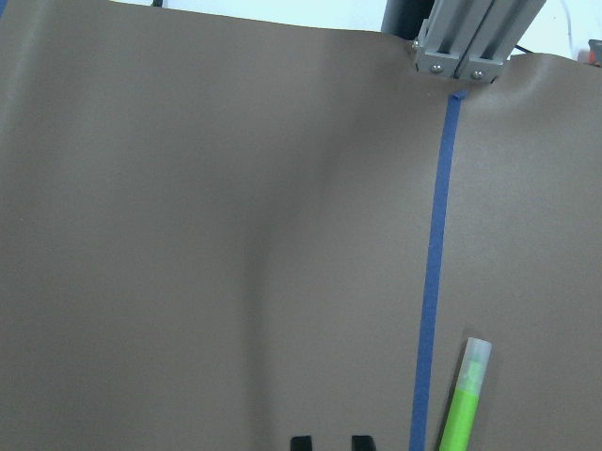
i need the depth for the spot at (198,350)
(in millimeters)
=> 301 mm
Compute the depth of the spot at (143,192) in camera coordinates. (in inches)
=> 13.1 in
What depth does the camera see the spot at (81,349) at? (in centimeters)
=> 30.2 cm
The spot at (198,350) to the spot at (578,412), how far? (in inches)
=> 10.1 in
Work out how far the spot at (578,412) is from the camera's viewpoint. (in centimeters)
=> 28.8 cm
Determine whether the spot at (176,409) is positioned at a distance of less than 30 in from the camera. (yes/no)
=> Yes
